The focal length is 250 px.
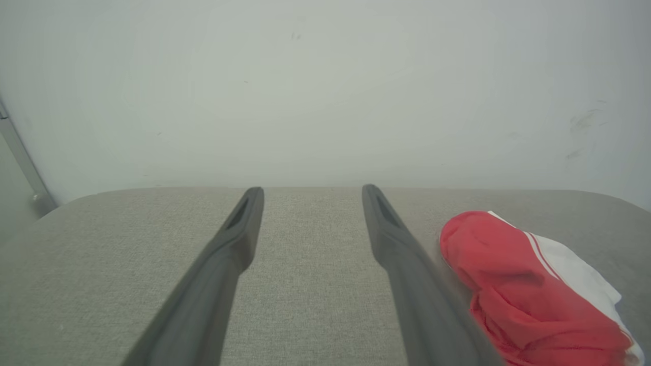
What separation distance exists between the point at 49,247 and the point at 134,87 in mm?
357

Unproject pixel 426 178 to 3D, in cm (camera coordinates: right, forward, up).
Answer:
(27.0, 64.4, -0.8)

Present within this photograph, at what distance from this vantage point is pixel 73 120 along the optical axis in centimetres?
53.5

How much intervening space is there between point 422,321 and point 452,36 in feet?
1.966

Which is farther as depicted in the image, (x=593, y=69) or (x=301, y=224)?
(x=593, y=69)

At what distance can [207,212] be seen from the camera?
369 mm

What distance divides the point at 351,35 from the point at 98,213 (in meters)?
0.534

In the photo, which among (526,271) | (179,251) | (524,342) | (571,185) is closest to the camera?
(524,342)

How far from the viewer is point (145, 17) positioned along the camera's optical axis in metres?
0.455

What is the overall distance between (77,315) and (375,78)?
0.572 m

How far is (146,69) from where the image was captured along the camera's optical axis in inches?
19.61

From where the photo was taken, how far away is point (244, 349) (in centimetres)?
20.0

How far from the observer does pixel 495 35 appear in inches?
19.79

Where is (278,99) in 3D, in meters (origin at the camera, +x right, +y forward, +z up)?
(-0.095, 0.537, 0.165)

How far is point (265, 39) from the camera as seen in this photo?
486 millimetres

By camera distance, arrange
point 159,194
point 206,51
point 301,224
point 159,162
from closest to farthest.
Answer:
point 301,224 < point 159,194 < point 206,51 < point 159,162

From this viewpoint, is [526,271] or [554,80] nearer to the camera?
[526,271]

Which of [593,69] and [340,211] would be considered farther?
[593,69]

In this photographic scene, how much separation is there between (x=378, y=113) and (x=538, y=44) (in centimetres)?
37.9

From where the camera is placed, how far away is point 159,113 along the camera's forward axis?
53.9 cm

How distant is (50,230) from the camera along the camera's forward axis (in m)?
0.327

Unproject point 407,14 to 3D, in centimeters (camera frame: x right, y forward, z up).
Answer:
(16.7, 47.8, 31.7)

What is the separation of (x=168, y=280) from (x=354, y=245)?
21.0cm
